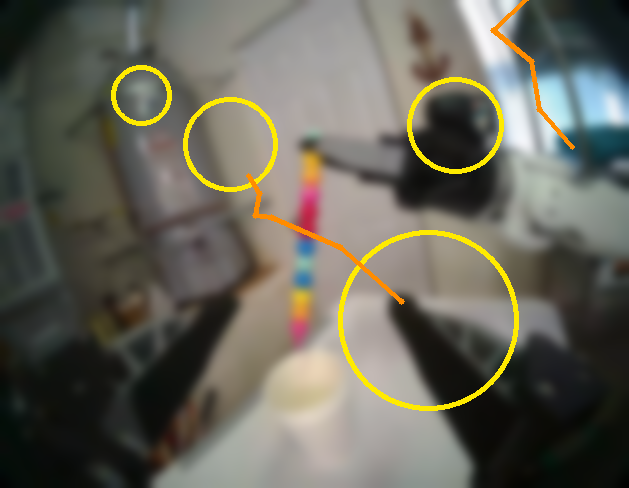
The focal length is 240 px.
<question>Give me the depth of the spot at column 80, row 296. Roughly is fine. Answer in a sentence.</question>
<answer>Seen from the camera, the spot at column 80, row 296 lies at a depth of 1.2 m.</answer>
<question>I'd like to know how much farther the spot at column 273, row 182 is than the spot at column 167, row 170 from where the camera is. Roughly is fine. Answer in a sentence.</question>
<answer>The extra depth of the spot at column 273, row 182 over the spot at column 167, row 170 is 0.3 m.</answer>
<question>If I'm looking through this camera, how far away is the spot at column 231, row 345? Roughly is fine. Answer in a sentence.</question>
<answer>Judging by eye, the spot at column 231, row 345 is 1.3 m from the camera.</answer>
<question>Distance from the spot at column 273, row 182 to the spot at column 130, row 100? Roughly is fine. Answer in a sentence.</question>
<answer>A string stretched from the spot at column 130, row 100 to the spot at column 273, row 182 would measure 1.0 m.</answer>
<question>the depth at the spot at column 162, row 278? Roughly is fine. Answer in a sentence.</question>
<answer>The distance from the camera to the spot at column 162, row 278 is 1.4 m.</answer>
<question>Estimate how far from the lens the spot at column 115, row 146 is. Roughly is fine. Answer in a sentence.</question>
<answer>The camera sees the spot at column 115, row 146 at a depth of 1.2 m.</answer>
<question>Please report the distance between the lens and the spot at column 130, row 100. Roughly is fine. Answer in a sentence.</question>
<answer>The distance from the camera to the spot at column 130, row 100 comes out to 1.1 m.</answer>
